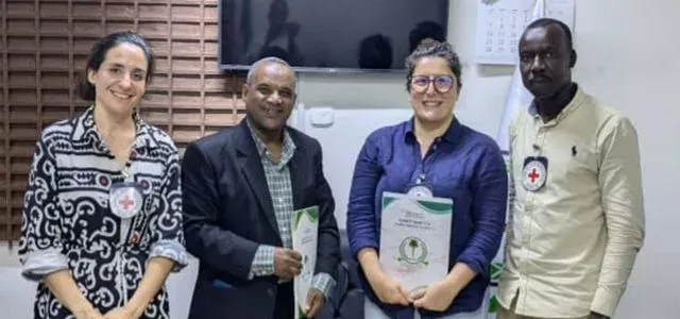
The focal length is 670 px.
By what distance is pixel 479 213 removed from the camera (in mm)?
2018

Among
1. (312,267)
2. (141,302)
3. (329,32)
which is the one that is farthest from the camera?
(329,32)

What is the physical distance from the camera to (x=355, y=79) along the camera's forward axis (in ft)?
10.5

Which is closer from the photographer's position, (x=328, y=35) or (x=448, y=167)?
(x=448, y=167)

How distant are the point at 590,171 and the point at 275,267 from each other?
38.8 inches

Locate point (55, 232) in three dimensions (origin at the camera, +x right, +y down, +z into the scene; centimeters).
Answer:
(-76, 19, 180)

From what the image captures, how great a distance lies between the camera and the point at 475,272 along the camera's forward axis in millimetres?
1979

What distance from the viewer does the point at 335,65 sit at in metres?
3.12

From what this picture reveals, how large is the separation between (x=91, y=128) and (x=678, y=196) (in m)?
2.73

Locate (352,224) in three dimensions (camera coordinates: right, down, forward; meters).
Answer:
(0.04, 0.20, 2.10)

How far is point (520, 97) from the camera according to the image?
310 centimetres

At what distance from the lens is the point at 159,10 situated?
3064 millimetres

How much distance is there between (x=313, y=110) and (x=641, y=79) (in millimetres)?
1573

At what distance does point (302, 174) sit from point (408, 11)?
125 centimetres

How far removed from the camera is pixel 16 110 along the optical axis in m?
3.05

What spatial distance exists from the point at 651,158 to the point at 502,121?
2.55ft

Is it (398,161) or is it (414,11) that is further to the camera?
(414,11)

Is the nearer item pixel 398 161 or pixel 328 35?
pixel 398 161

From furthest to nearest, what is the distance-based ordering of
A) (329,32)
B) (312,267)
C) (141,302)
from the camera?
(329,32)
(312,267)
(141,302)

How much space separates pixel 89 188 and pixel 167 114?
53.1 inches

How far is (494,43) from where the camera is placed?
3154mm

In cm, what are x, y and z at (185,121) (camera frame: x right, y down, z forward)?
(-72, -17, 312)

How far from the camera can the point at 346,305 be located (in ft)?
8.71
